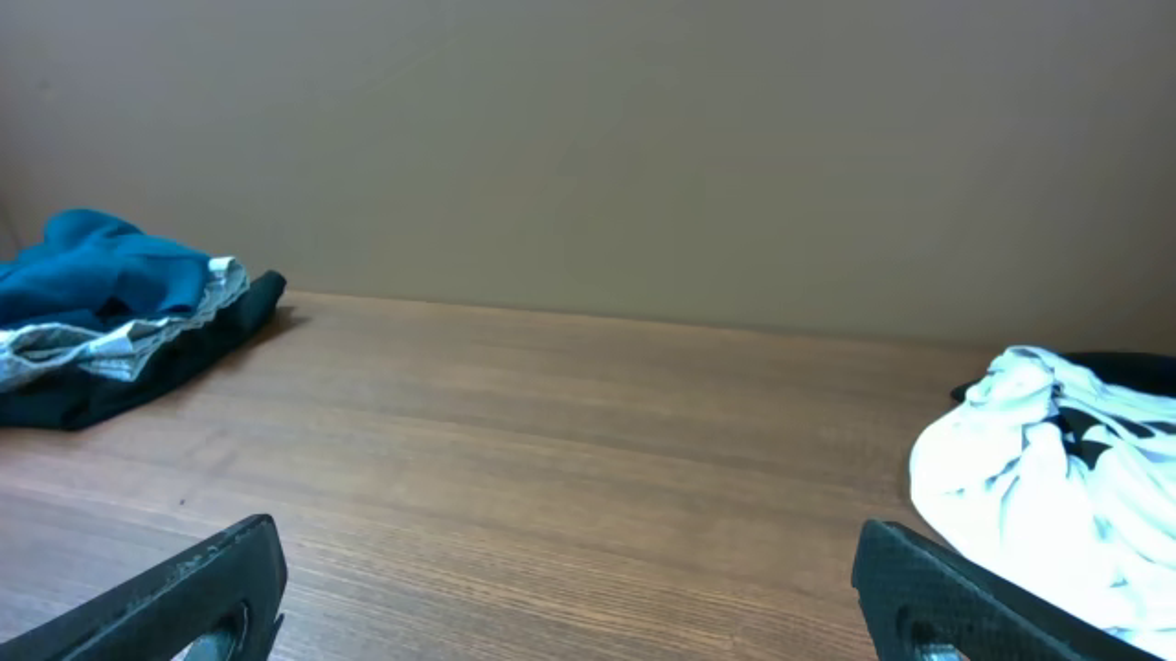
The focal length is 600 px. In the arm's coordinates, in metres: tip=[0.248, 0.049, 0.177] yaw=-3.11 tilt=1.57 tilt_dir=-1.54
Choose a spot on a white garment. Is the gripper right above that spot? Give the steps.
White garment: at (1062, 524)
Spot straight below the gripper: below the picture
Offset right in the picture ~ 0.273 m
Offset up in the picture ~ 0.193 m
Picture right, in the arm's axes = (cos(yaw), sin(yaw)) = (cos(-3.11), sin(-3.11)) = (-1.000, -0.032)
Picture up, in the arm's axes = (-sin(yaw), cos(yaw)) = (0.032, -1.000)
Move = offset right * picture right + offset up * picture up = 0.273 * (-1.000, -0.032) + 0.193 * (0.032, -1.000) = (-0.267, -0.202) m
Goal = tip + move = (0.248, 0.049) + (-0.267, -0.202) = (-0.019, -0.153) m
Distance to move = sqrt((-0.267)**2 + (-0.202)**2) = 0.335 m
Lined up (within 0.02 m)? 0.335 >= 0.02, so no
